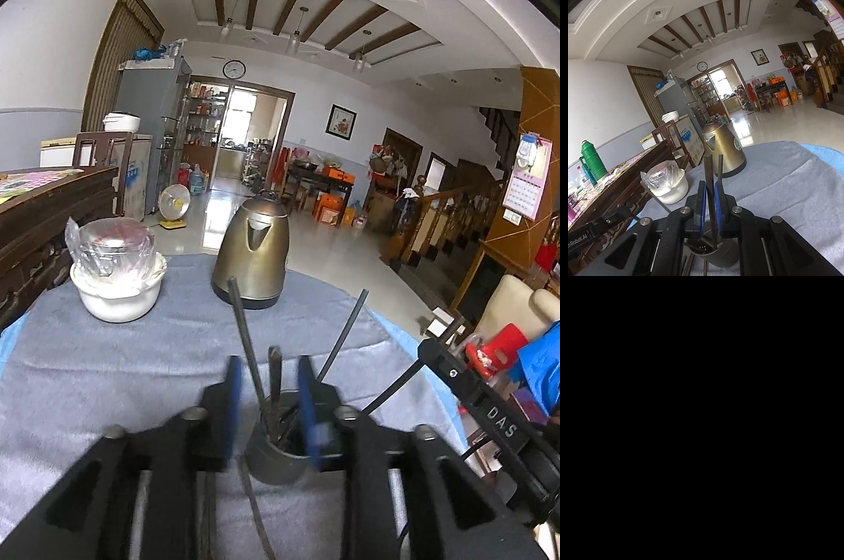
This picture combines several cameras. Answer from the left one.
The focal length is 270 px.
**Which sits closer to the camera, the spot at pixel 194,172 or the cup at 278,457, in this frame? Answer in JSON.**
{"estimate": "cup at 278,457"}

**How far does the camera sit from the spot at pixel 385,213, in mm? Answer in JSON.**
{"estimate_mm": 4103}

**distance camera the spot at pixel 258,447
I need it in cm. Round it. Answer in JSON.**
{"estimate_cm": 23}

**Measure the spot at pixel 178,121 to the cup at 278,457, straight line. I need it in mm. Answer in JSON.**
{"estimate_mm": 3274}

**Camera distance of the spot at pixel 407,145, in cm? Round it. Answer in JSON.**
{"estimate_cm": 392}

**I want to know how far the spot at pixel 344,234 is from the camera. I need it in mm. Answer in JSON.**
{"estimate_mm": 3933}

